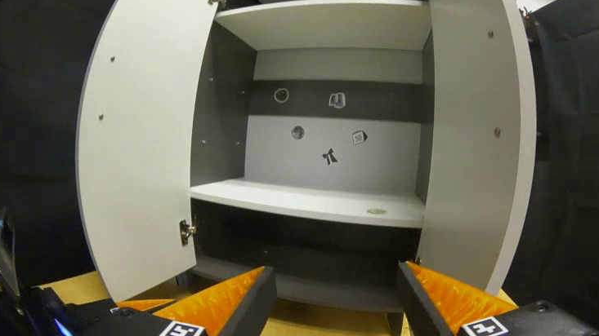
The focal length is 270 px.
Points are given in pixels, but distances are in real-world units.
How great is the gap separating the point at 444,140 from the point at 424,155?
0.247 meters

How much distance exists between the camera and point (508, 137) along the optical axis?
5.85 inches

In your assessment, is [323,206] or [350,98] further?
[350,98]

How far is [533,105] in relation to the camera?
0.126m

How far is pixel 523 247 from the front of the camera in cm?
77.1

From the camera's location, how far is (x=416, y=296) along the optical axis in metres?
0.104

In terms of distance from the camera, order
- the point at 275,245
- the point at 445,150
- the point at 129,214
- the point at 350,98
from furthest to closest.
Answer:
1. the point at 275,245
2. the point at 350,98
3. the point at 129,214
4. the point at 445,150

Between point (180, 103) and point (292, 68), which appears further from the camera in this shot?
point (292, 68)

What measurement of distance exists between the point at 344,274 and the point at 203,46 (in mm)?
709

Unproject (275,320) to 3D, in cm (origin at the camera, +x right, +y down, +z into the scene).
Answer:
(-7.1, 42.8, 54.5)

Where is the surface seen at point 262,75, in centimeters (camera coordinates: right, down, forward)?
(-11.4, -30.5, 72.1)

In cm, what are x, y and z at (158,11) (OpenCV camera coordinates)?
(-26.7, -30.7, 33.9)

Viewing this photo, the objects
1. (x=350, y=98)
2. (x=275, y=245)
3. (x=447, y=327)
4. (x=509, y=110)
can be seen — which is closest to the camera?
(x=447, y=327)

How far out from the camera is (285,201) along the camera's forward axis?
1.719ft

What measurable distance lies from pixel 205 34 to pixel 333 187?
0.544m

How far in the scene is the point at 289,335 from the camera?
493 mm

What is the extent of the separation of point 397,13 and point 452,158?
35.9 cm

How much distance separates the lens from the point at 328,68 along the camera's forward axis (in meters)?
0.659

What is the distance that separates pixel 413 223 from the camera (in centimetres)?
42.6

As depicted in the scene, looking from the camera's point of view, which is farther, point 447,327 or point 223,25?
point 223,25

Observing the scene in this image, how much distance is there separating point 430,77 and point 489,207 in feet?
1.367

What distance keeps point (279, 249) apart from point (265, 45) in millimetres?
680

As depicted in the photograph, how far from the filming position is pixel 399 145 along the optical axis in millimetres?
635
